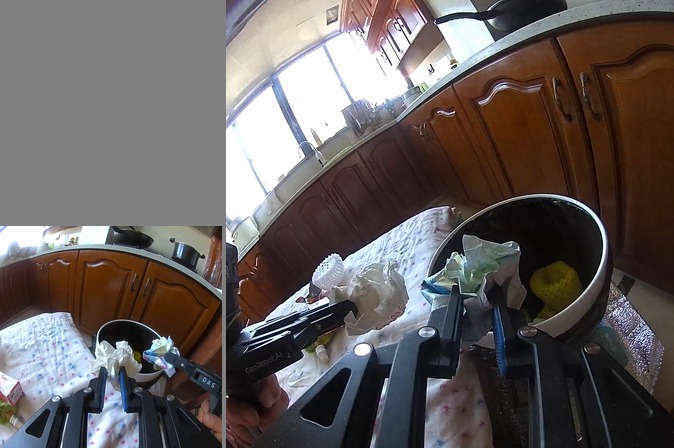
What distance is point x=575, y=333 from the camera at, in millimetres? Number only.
139
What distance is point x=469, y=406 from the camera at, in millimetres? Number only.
134
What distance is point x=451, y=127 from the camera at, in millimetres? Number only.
871
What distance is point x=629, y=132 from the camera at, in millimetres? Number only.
285
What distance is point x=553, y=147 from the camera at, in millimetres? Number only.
497
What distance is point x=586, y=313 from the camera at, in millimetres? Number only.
135
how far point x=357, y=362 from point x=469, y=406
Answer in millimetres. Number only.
141
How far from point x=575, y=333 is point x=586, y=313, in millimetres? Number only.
22
